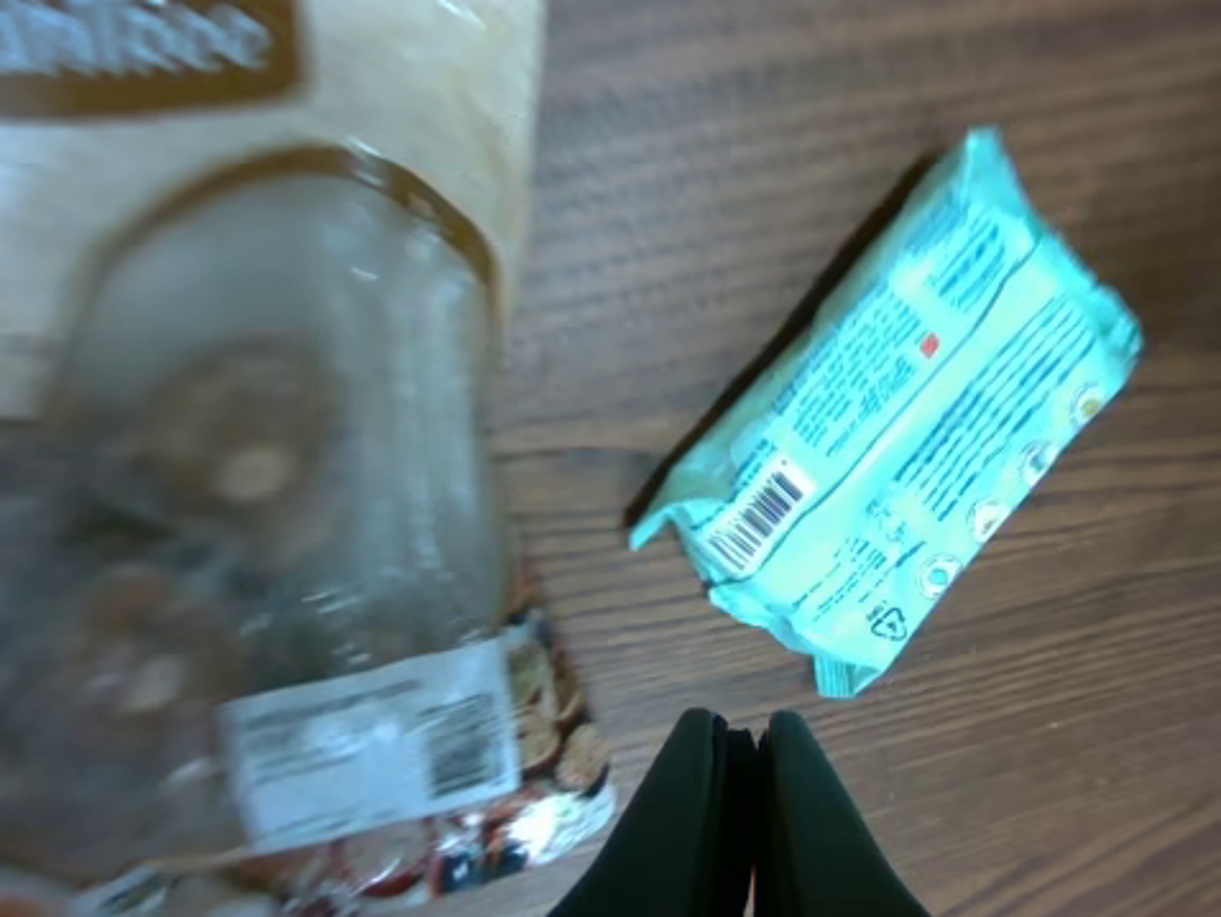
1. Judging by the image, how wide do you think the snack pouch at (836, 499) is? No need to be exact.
About 69mm.
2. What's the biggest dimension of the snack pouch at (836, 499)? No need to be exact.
122mm or so.
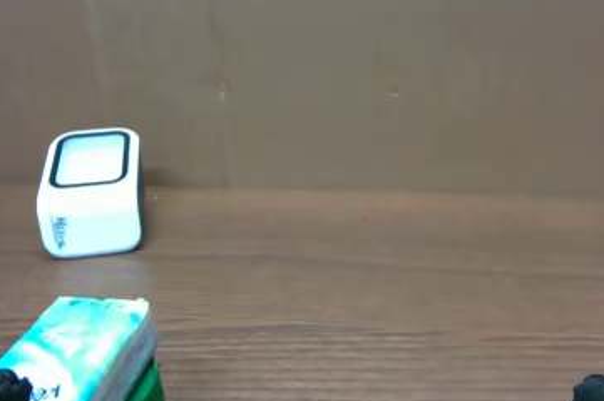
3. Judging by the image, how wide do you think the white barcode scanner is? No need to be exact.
About 93mm.
